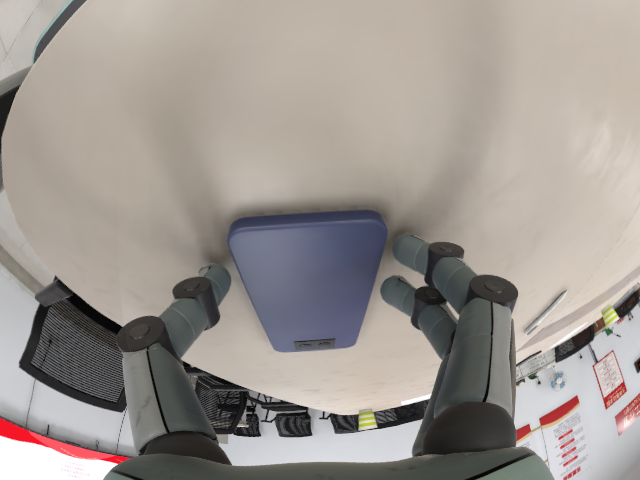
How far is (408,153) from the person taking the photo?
0.309 ft

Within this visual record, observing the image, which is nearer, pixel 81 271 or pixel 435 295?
pixel 435 295

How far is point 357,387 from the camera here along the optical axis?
42.5 cm

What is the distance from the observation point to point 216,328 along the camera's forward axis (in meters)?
0.193

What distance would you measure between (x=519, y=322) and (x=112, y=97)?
0.473 metres

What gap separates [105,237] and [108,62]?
9.6 cm

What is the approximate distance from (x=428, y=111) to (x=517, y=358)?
37.28 inches

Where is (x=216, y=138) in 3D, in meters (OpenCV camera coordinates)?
(-0.037, -0.037, 0.083)

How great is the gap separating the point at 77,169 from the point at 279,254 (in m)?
0.109

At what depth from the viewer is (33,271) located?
1.217 m

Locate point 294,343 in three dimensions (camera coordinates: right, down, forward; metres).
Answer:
(-0.021, 0.084, 0.197)

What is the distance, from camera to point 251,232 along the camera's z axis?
0.106 meters

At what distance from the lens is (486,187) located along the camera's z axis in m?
0.108

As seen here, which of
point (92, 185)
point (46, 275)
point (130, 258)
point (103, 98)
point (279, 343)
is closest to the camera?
point (103, 98)

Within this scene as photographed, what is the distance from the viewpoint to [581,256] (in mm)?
179

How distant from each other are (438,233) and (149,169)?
143mm

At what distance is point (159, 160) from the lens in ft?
0.280

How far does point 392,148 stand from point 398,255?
0.164ft

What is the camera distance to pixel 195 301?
9.4 cm

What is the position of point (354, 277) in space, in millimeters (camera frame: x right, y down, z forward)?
(18, 20, 136)

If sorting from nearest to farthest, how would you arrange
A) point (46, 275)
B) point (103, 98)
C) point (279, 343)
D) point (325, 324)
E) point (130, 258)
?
1. point (103, 98)
2. point (130, 258)
3. point (325, 324)
4. point (279, 343)
5. point (46, 275)

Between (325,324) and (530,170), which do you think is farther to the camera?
(325,324)

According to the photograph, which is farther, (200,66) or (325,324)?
(325,324)
